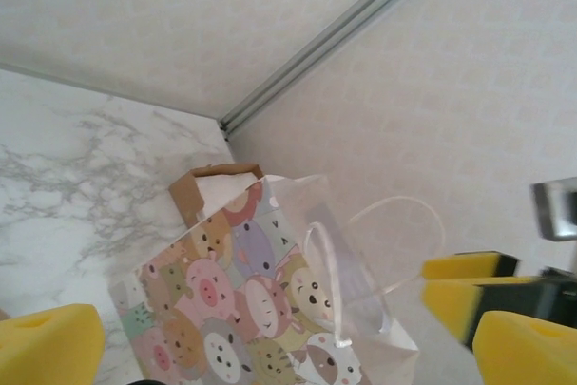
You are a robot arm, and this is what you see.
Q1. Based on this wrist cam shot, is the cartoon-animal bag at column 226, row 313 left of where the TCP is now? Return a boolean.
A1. True

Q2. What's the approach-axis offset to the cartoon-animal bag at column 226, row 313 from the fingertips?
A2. 17.9 cm

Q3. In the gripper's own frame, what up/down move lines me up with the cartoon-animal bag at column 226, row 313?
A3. Down 17.4 cm

